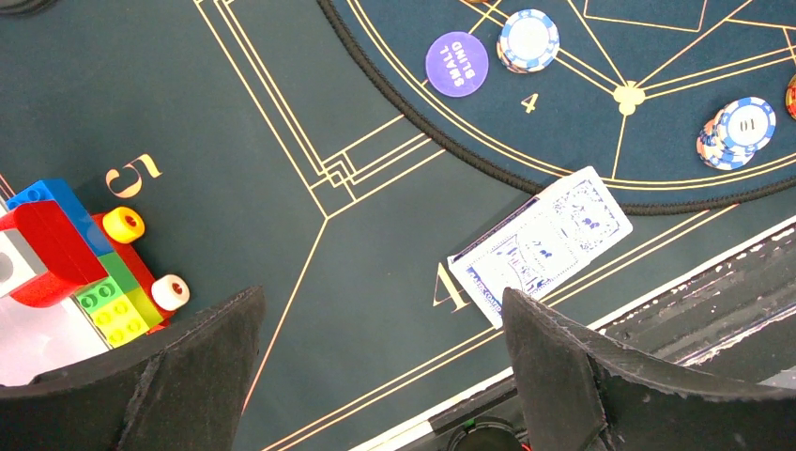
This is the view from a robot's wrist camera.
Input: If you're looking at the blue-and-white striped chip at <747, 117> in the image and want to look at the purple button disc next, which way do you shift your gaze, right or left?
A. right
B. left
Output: B.
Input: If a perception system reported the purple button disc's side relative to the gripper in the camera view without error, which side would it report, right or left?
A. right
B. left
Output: A.
